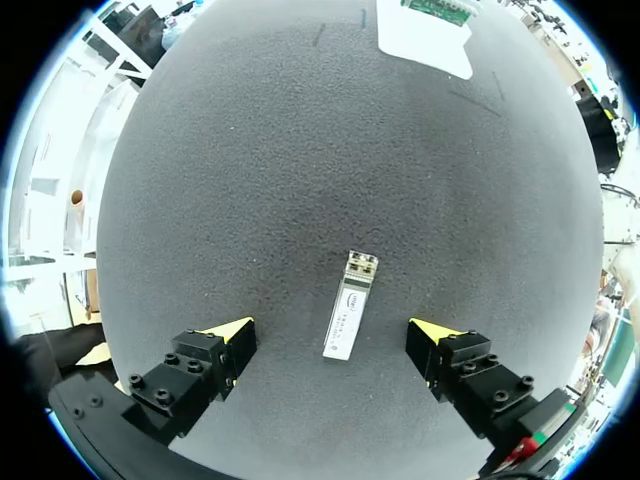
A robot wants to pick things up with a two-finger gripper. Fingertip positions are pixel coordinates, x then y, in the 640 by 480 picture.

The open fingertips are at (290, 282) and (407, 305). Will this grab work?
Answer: Yes

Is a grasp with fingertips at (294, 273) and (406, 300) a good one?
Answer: Yes

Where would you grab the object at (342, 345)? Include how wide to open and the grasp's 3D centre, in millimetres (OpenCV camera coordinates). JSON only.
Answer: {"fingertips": [[312, 300], [382, 314]], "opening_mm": 37, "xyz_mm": [9, 32, 102]}

